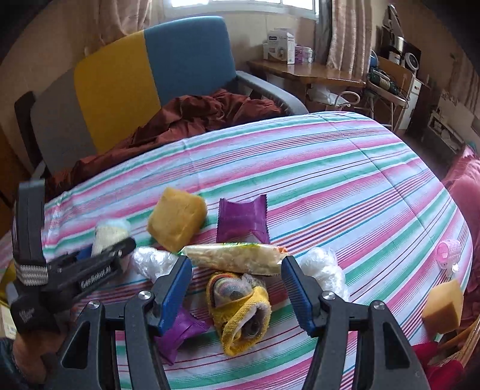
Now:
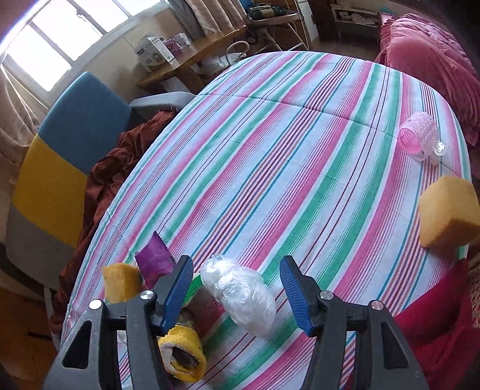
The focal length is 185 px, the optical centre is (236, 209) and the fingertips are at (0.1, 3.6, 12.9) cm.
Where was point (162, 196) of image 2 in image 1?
[265, 170]
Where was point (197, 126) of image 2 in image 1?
[314, 139]
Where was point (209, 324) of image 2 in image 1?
[274, 302]
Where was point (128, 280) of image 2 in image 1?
[196, 218]
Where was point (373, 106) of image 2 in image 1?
[431, 217]
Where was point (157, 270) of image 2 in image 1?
[246, 229]
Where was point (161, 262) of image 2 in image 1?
[257, 223]
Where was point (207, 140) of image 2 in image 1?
[321, 157]
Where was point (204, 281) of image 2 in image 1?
[309, 263]
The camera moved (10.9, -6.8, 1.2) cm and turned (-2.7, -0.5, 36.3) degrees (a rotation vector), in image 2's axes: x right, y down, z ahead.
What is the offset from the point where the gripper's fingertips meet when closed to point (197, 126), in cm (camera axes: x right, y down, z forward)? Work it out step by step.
Match in image 1: (314, 139)
Lens distortion: too large to triangulate
Depth by eye ≈ 30.2 cm
Right of the camera ≈ -6.9 cm
Down from the camera ≈ -15.0 cm
From the fingertips = (right, down, depth) − fingertips = (-6.9, -15.0, 30.2) − (0.1, 3.6, 12.9) = (-7.0, -18.6, 17.3) cm
Between the fingers? no
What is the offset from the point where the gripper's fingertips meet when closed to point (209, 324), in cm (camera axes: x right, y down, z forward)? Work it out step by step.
Match in image 1: (274, 302)
Lens distortion: too large to triangulate
Depth by eye ≈ 15.8 cm
Right of the camera ≈ -2.6 cm
Down from the camera ≈ 11.4 cm
From the fingertips = (right, down, depth) − fingertips = (-2.6, 11.4, 15.8) − (0.1, 3.6, 12.9) = (-2.7, 7.8, 2.9) cm
Between the fingers? no
